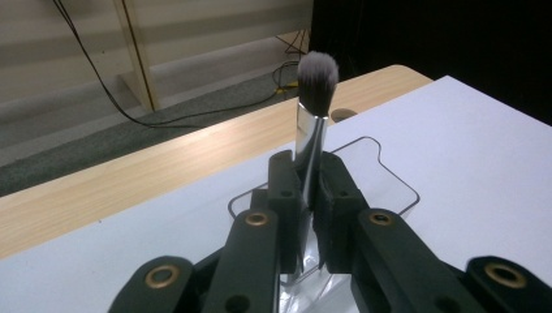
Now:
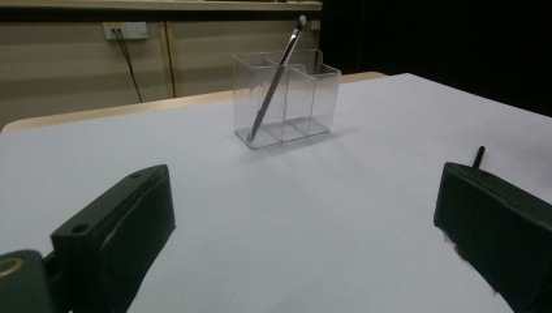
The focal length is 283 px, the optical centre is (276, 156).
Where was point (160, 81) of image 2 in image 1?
[119, 44]
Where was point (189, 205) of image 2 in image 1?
out of view
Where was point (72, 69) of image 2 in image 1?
out of view
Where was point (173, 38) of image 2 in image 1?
out of view
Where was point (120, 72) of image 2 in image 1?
[62, 35]
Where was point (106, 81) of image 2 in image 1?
[45, 49]
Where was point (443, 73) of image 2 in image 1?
[464, 41]
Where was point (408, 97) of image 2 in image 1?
[462, 136]
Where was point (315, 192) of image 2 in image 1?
out of view
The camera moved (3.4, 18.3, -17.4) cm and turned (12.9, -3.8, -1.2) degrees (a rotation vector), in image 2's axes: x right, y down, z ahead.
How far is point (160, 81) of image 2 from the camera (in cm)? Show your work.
In image 1: (119, 44)
Lens distortion: small
Without the rotation = (119, 44) rotated by (-12.9, 3.8, 1.2) degrees = (153, 112)
Shift in y = 112 - 81 = 31 px
Pixels from centre = 112 - 156 = -44 px
Depth = (focal length * move down - pixels from centre * move ahead) / shift = (283 * 18.3 - (-44) * (-17.4)) / 31 = (5178.9 - 765.6) / 31 = 4413.3 / 31 = 142.4 cm
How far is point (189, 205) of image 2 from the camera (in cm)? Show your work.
In image 1: out of view, so can't triangulate
Estimated depth ≈ 25.7 cm
